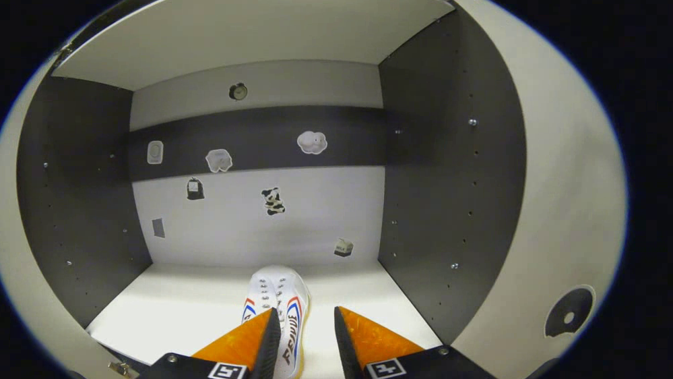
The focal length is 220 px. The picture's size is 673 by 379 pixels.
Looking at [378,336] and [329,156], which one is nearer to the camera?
[378,336]

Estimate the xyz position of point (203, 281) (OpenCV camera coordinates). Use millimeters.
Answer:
(-240, 189, 299)

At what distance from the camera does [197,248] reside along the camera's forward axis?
1.125 feet

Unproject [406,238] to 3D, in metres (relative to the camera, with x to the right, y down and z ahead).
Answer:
(0.111, 0.083, 0.313)

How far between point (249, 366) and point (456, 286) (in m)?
0.21

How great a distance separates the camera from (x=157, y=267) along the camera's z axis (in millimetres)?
310

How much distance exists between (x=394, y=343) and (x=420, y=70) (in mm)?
319

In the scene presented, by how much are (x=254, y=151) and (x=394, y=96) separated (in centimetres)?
26.2

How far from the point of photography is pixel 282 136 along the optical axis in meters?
0.35

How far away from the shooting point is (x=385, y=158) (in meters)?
0.39

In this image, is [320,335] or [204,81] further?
[204,81]

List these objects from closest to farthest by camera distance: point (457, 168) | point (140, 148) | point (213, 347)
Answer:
point (213, 347) < point (457, 168) < point (140, 148)

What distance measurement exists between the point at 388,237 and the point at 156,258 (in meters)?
0.49

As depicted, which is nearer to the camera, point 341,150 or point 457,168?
point 457,168

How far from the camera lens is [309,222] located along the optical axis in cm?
38.6

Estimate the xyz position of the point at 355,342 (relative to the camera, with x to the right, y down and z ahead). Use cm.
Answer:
(1.5, 9.4, 8.9)

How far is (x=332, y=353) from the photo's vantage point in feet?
0.59

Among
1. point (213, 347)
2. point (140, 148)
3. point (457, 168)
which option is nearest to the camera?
point (213, 347)

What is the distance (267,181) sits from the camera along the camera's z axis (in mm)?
357

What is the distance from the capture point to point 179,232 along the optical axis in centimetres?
32.8

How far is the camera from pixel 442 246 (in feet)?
0.72

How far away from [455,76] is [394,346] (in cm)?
25.9

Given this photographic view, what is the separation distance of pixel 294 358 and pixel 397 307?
0.18 metres
